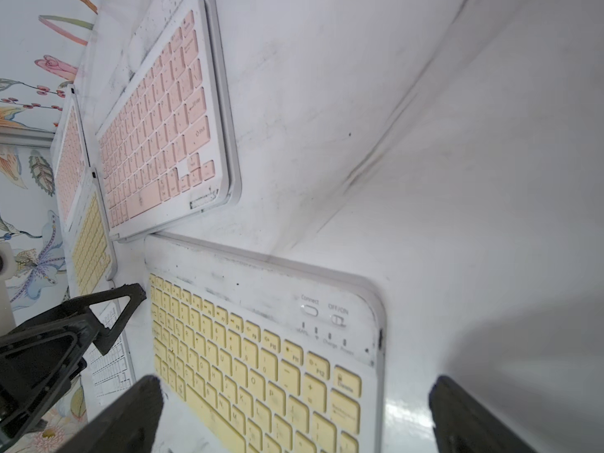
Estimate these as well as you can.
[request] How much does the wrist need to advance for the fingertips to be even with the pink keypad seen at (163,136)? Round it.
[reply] 6 in.
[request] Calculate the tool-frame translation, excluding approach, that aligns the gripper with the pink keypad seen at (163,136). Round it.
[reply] 4 in left and 2 in up.
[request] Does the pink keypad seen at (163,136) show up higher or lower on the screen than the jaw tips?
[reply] Higher.
